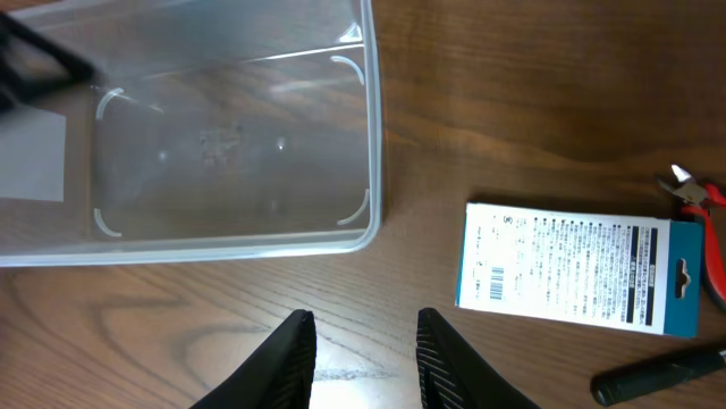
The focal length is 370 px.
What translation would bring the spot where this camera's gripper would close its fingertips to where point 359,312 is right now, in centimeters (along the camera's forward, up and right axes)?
(20.6, -5.5, 0.0)

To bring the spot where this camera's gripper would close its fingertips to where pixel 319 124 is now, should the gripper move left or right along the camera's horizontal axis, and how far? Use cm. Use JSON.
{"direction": "left", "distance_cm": 3.5}

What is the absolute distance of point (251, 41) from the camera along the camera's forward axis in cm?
34.0

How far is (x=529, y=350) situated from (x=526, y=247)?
81 mm

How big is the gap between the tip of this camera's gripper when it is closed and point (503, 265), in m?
0.194

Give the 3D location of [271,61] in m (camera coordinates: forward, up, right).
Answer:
(0.334, 0.128, -0.080)

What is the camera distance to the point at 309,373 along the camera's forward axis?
0.096m

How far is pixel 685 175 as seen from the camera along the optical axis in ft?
0.843

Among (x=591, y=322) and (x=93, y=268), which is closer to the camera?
(x=591, y=322)

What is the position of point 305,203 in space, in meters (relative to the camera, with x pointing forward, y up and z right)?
(0.317, -0.001, -0.046)

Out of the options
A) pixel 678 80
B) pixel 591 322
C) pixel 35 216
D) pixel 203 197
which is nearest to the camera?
pixel 591 322

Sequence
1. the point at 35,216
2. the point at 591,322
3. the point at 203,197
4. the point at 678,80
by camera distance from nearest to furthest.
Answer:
1. the point at 591,322
2. the point at 678,80
3. the point at 203,197
4. the point at 35,216

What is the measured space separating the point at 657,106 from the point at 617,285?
13.7 centimetres

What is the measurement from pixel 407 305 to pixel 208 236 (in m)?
0.187

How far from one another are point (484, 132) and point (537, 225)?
83 mm

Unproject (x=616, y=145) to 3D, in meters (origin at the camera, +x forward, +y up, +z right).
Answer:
(0.272, 0.042, 0.191)

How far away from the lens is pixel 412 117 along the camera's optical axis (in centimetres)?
30.4

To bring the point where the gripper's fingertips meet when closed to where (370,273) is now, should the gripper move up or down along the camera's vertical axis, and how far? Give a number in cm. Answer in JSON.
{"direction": "down", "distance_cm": 2.2}

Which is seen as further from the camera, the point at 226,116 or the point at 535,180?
the point at 226,116

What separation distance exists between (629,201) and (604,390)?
0.134 m

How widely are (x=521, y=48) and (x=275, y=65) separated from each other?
210 millimetres

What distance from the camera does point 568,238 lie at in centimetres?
25.3

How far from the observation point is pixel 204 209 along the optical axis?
0.336m

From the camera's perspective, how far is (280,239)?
0.319 metres

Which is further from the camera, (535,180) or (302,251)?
(302,251)

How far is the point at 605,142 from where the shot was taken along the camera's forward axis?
27.3cm

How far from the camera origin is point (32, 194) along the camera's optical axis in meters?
0.378
